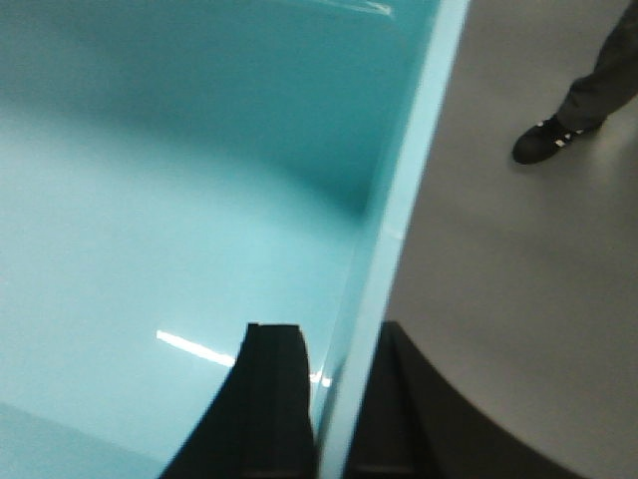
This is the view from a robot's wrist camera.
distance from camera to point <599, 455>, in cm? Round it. 118 cm
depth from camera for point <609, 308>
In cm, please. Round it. 121 cm
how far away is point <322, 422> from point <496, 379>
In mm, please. 1242 mm
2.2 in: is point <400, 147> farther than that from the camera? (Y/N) Y
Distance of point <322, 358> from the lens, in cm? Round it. 20 cm
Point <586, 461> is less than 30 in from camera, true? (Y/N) N
